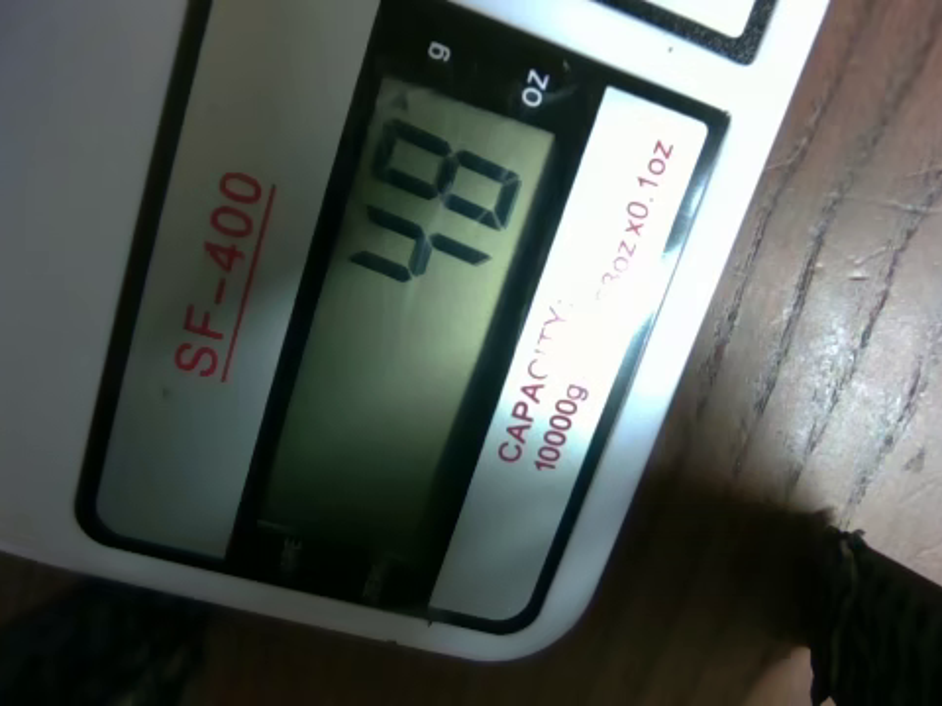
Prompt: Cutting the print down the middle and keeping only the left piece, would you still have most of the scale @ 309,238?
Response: yes

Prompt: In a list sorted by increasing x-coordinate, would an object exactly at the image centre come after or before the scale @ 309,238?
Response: after

